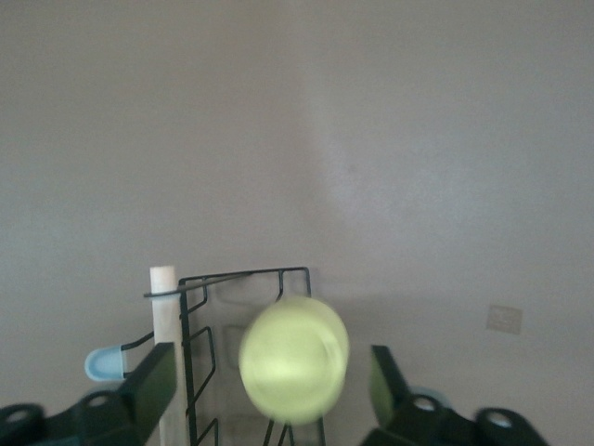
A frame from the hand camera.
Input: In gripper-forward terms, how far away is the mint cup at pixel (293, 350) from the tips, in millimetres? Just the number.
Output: 39
